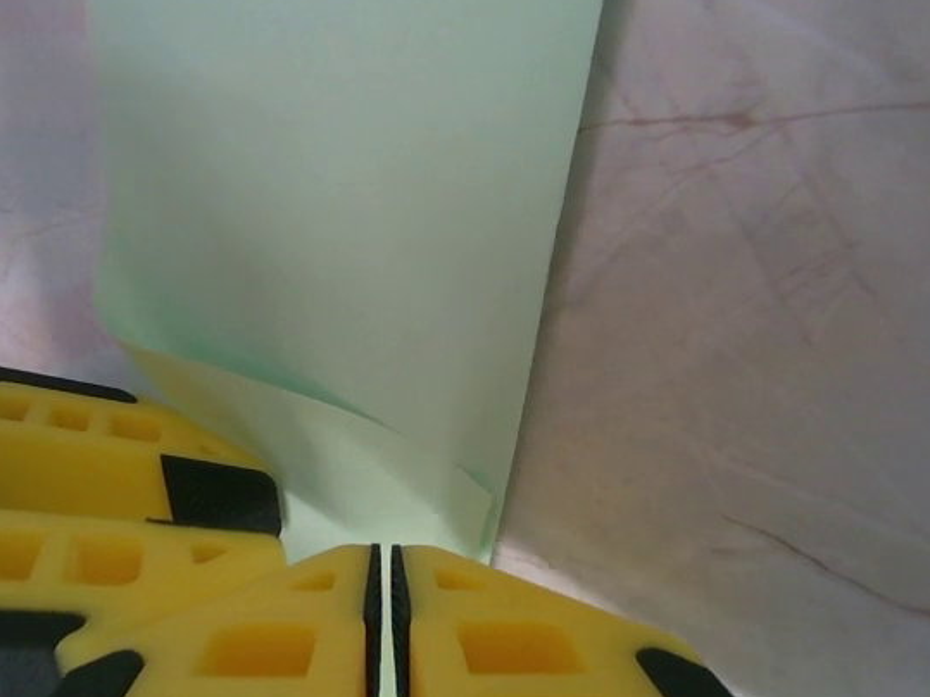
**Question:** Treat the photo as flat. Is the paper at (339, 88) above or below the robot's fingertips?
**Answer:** Above

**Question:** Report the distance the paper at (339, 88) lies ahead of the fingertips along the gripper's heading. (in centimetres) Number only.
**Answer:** 2.8

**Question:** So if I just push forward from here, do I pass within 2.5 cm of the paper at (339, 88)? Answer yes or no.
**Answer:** No

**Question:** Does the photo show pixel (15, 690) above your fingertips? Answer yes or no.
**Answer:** No

